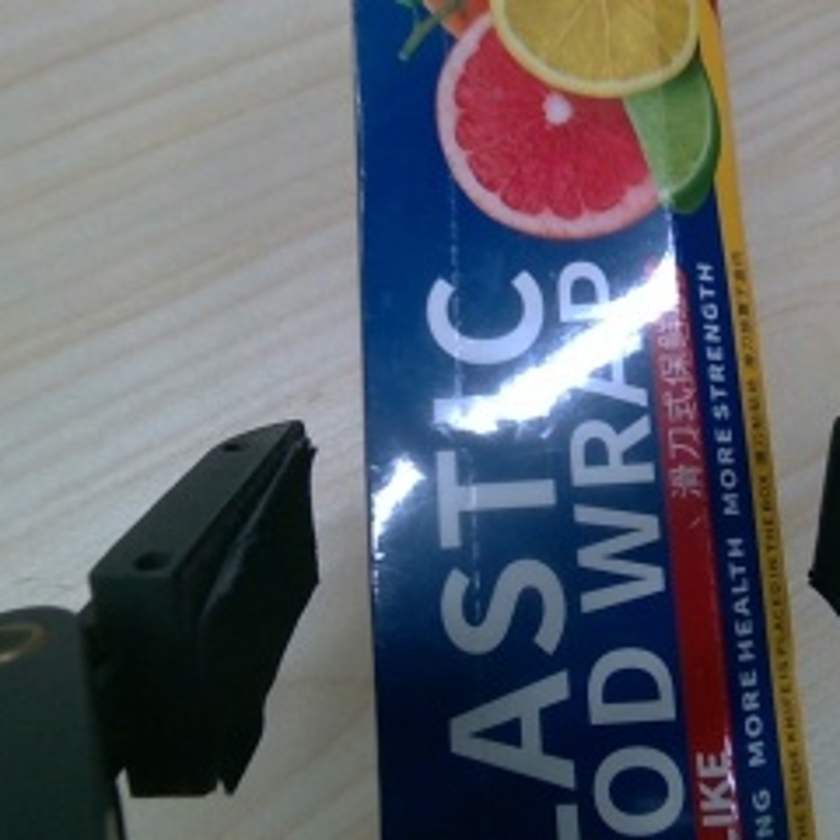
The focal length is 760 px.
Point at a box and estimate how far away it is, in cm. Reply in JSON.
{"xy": [540, 526], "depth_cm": 7.3}
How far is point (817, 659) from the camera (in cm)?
14.4
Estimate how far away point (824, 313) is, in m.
0.15
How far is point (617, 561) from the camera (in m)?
0.07
